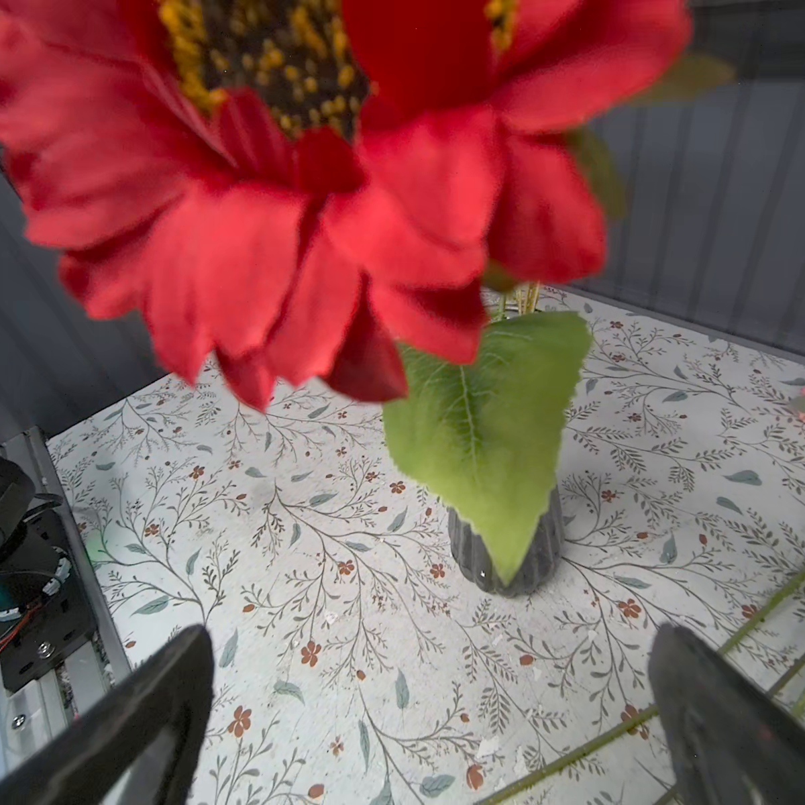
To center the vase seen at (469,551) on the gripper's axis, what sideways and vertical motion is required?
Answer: right by 2.3 centimetres and down by 19.7 centimetres
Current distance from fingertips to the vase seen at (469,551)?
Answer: 30.2 centimetres
